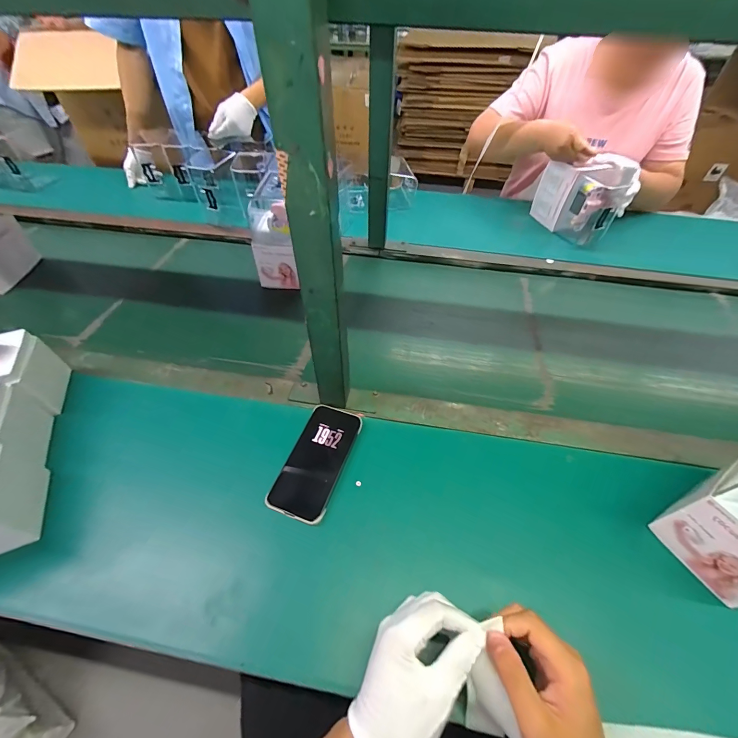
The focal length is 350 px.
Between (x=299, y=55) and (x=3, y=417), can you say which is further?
(x=3, y=417)

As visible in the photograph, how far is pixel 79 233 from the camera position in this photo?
1031 millimetres

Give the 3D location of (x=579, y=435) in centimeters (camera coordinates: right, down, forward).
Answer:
(30.9, 9.8, 50.7)

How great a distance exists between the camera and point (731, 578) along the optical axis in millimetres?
357

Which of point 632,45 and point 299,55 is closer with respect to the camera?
point 299,55

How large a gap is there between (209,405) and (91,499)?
0.181m

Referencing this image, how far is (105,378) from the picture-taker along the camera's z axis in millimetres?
575

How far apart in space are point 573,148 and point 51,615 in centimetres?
115.9

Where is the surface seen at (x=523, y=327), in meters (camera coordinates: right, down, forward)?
(0.335, -0.090, 0.748)

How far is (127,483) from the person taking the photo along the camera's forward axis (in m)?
0.458

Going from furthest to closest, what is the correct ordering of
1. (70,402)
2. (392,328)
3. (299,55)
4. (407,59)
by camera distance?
(407,59), (392,328), (70,402), (299,55)

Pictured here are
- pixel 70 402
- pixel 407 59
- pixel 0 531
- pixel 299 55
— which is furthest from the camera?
pixel 407 59

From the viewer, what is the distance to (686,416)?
49.7 centimetres

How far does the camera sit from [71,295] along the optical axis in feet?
2.680

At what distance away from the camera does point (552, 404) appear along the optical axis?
54.7 centimetres

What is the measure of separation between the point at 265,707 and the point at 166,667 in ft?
2.673

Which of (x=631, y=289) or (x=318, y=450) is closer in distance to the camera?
(x=318, y=450)

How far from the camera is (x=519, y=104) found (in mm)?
916

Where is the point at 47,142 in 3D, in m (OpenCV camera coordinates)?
(-1.414, -0.993, 1.517)

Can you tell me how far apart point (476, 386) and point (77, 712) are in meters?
1.281

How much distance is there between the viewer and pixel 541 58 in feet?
2.854

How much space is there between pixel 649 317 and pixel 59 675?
5.650 feet

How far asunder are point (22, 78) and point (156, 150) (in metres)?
0.595
